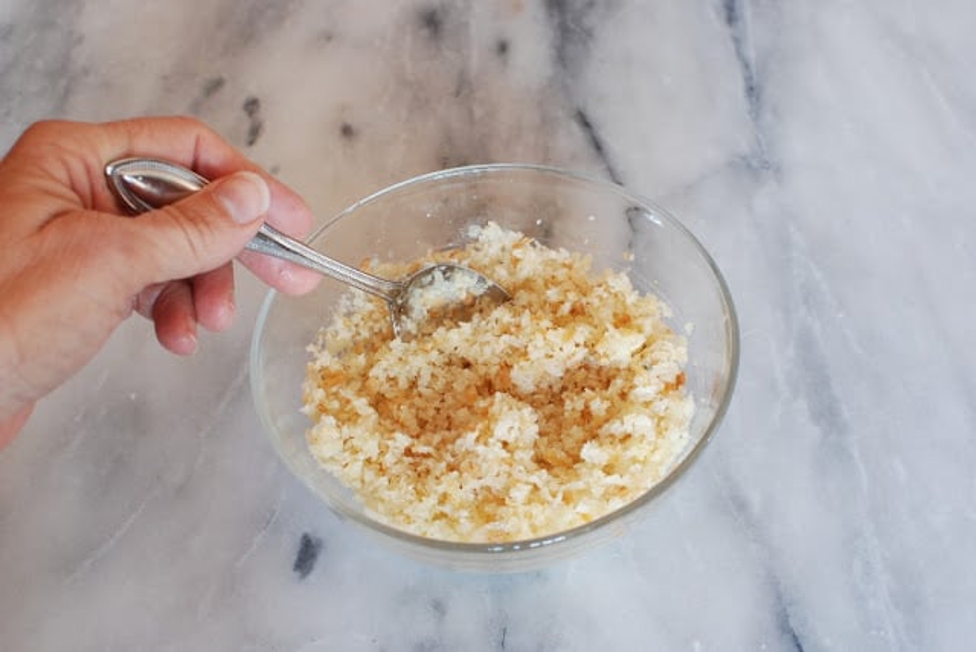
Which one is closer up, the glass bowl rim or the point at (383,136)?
the glass bowl rim
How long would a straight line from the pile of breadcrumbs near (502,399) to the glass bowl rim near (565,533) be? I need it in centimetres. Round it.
approx. 6 cm
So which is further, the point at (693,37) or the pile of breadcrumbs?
the point at (693,37)
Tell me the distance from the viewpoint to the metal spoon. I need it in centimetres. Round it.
approx. 51 cm
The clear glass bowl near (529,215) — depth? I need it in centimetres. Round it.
approx. 54 cm
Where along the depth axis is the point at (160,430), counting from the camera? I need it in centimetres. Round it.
approx. 52 cm
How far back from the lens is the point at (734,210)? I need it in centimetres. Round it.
approx. 56 cm
